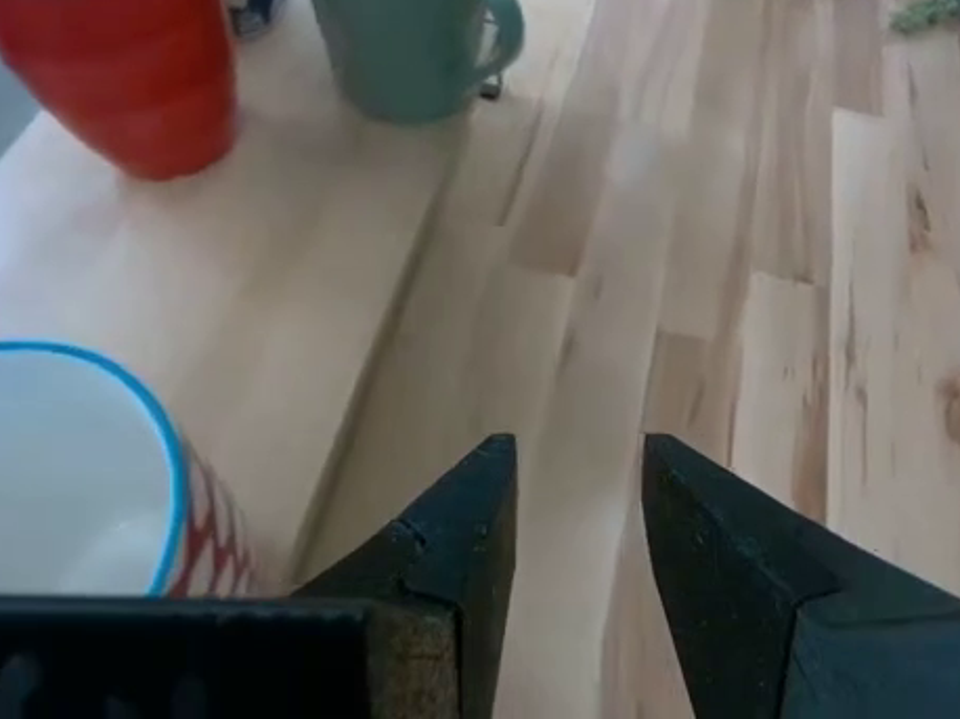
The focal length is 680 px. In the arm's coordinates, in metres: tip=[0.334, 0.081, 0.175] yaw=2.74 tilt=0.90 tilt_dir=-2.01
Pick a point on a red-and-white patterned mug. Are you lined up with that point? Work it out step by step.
Red-and-white patterned mug: at (9, 468)
Going straight down, the gripper lands at: (535, 643)
Error right in the picture ≈ -0.118 m
Error up in the picture ≈ 0.011 m
Picture right, in the arm's axes = (cos(yaw), sin(yaw)) = (cos(2.74), sin(2.74)) = (-0.920, 0.391)
Picture up, in the arm's axes = (-sin(yaw), cos(yaw)) = (-0.391, -0.920)
Move = error right × picture right + error up × picture up = -0.118 × (-0.920, 0.391) + 0.011 × (-0.391, -0.920) = (0.104, -0.056) m
Target = tip + move = (0.334, 0.081) + (0.104, -0.056) = (0.438, 0.025) m
Length of the move = √(0.104² + (-0.056)²) = 0.118 m
Lined up (within 0.02 m)? 0.118 ≥ 0.02, so no
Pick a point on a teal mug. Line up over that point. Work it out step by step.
Teal mug: at (407, 38)
Going straight down, the gripper lands at: (535, 643)
Error right in the picture ≈ -0.058 m
Error up in the picture ≈ 0.221 m
Picture right, in the arm's axes = (cos(yaw), sin(yaw)) = (cos(2.74), sin(2.74)) = (-0.920, 0.391)
Picture up, in the arm's axes = (-sin(yaw), cos(yaw)) = (-0.391, -0.920)
Move = error right × picture right + error up × picture up = -0.058 × (-0.920, 0.391) + 0.221 × (-0.391, -0.920) = (-0.033, -0.226) m
Target = tip + move = (0.334, 0.081) + (-0.033, -0.226) = (0.301, -0.145) m
Length of the move = √((-0.033)² + (-0.226)²) = 0.228 m
Lined up before the move (within 0.02 m)? 0.228 ≥ 0.02, so no
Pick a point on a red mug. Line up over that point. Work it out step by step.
Red mug: at (105, 59)
Going straight down, the gripper lands at: (535, 643)
Error right in the picture ≈ -0.163 m
Error up in the picture ≈ 0.180 m
Picture right, in the arm's axes = (cos(yaw), sin(yaw)) = (cos(2.74), sin(2.74)) = (-0.920, 0.391)
Picture up, in the arm's axes = (-sin(yaw), cos(yaw)) = (-0.391, -0.920)
Move = error right × picture right + error up × picture up = -0.163 × (-0.920, 0.391) + 0.180 × (-0.391, -0.920) = (0.080, -0.229) m
Target = tip + move = (0.334, 0.081) + (0.080, -0.229) = (0.414, -0.148) m
Length of the move = √(0.080² + (-0.229)²) = 0.243 m
Lined up before the move (within 0.02 m)? 0.243 ≥ 0.02, so no
